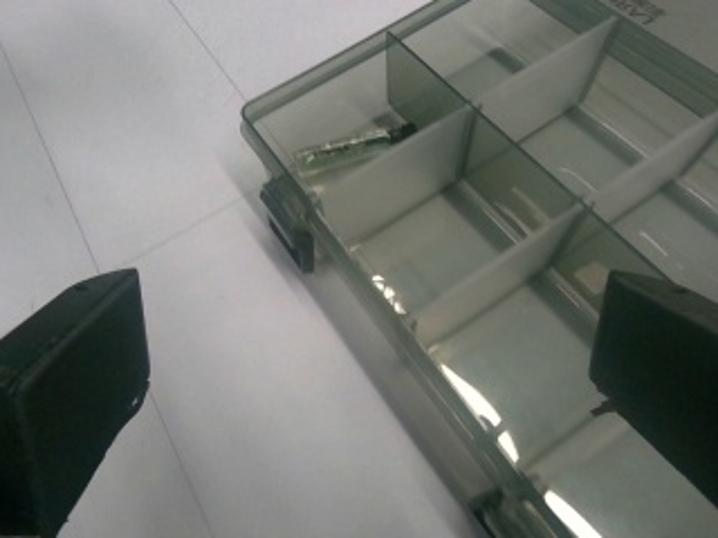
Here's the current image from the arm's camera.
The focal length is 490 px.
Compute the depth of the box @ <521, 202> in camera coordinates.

about 173 mm

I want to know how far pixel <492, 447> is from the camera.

about 117 mm

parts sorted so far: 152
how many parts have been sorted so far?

152 parts

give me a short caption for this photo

gripper beside a clear compartment case

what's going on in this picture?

a gripper's two dark fingers are over a white surface next to a clear divided plastic case with a small shiny item in its corner compartment.

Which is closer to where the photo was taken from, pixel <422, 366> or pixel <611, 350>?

pixel <611, 350>

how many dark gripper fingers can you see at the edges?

there are two gripper fingers in view.

